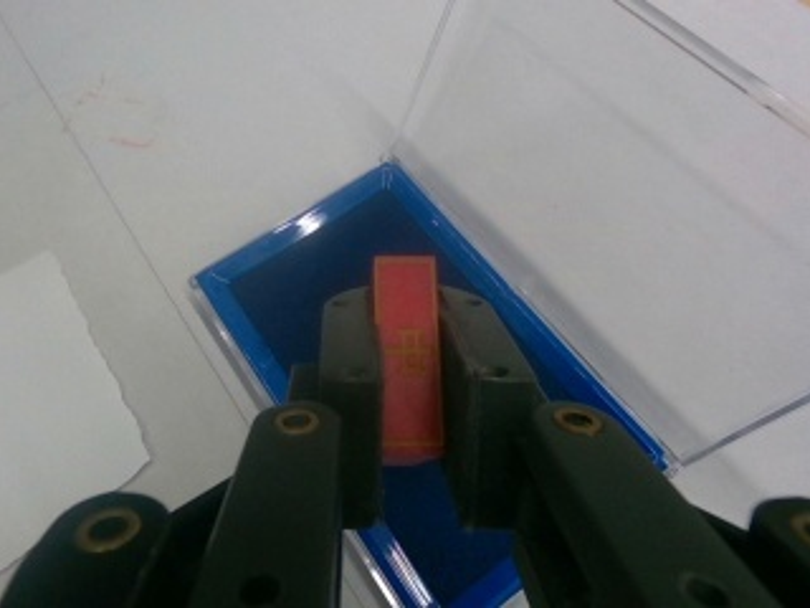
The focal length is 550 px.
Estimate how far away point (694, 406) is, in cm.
17.3
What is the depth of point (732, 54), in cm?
24.2
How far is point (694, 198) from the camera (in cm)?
20.5
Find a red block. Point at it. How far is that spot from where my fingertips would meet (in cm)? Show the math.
Where the fingertips would meet: at (397, 335), depth ≈ 11.2 cm
Red block: at (403, 272), depth ≈ 10.0 cm
Ahead = object depth − fingertip depth = 10.0 − 11.2 = -1.2 cm
Right of the fingertips ≈ 0.0 cm
Down from the fingertips ≈ -1.2 cm
Distance = √(ahead² + right² + down²) = √((-1.2)² + 0.0² + (-1.2)²) = 1.7 cm
